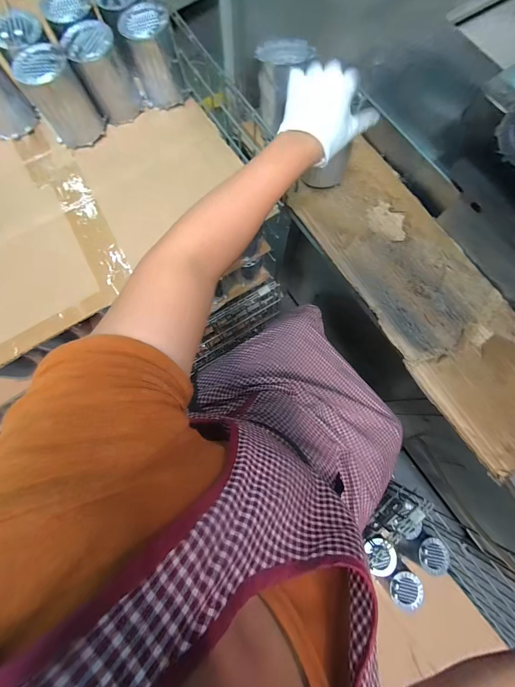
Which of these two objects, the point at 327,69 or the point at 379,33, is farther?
the point at 379,33

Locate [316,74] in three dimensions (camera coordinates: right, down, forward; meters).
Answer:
(0.076, -0.345, 0.367)

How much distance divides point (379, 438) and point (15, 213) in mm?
817

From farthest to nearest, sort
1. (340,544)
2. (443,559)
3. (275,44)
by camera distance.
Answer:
(443,559), (275,44), (340,544)

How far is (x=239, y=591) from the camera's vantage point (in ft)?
0.590

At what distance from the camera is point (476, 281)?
48.5 cm

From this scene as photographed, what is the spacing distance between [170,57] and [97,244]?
36.5cm

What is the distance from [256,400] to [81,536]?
1.280ft

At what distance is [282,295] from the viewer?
1.294 m

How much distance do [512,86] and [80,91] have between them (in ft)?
2.204

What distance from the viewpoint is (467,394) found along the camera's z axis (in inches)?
17.11

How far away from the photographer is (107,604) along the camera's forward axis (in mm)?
118

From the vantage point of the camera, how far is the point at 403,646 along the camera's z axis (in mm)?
766

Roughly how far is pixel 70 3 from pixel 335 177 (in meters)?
0.537

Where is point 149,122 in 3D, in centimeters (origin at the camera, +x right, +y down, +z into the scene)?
(-21.7, -44.6, 57.6)

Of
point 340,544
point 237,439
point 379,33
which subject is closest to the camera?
point 340,544

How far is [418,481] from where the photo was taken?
1.062m

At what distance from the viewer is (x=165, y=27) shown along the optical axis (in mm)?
480

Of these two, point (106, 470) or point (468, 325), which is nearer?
point (106, 470)

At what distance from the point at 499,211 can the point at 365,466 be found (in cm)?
46.9

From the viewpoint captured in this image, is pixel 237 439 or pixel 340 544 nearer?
pixel 340 544

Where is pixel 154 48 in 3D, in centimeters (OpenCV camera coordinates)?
(-17.6, -50.4, 48.9)

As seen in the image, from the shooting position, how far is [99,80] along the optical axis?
510mm
